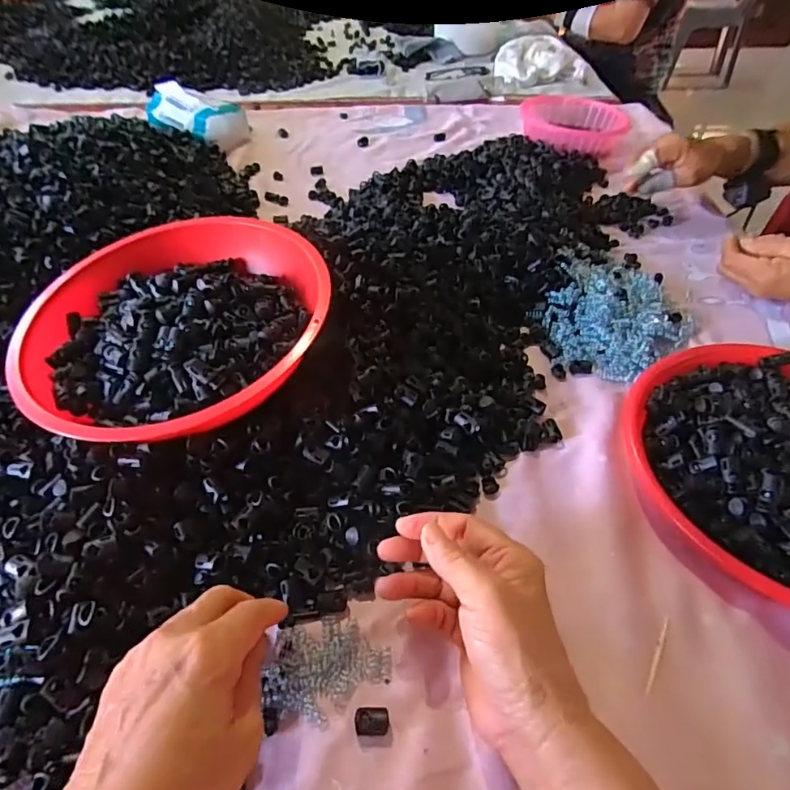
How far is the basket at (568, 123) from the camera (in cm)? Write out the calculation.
Edge pixels: (519, 106), (629, 131)
Real size ≈ 18.5 cm
Size in the image = √((629 − 519)² + (131 − 106)²) = 113 px
Focal length ≈ 520 px
Distance = focal length × real size ÷ size in the image = 520 × 18.5 ÷ 113 = 85.1 cm
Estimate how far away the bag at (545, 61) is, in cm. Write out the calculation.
Edge pixels: (493, 64), (586, 64)
Real size ≈ 19.8 cm
Size in the image = 586 − 493 = 93 px
Distance = focal length × real size ÷ size in the image = 520 × 19.8 ÷ 93 = 110.7 cm
